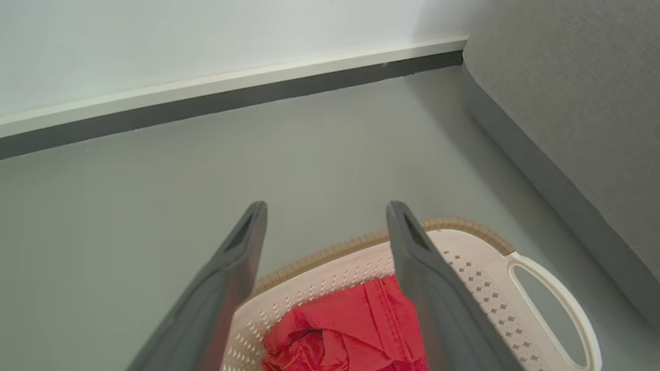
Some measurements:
> Point (120, 116) is how far from the camera? In cm, please. A rough figure will do.
45 cm
> Which is farther out, point (0, 342) or point (122, 144)?
Point (122, 144)
> What's the camera depth reading for point (510, 32)? In cm, please. A rough figure will do.
41 cm
> Is distance camera to point (410, 132) smaller than 30 cm?
Nope
> What's the distance between point (291, 179) and point (122, 144)? In cm, please. A rough figure will do.
29 cm
> Along the viewing direction, how far away is point (291, 179)? In cm, please. A rough figure will do.
49 cm
> Please tell me the depth of point (74, 145) as seen from the camera. In cm, please. A rough figure will do.
47 cm
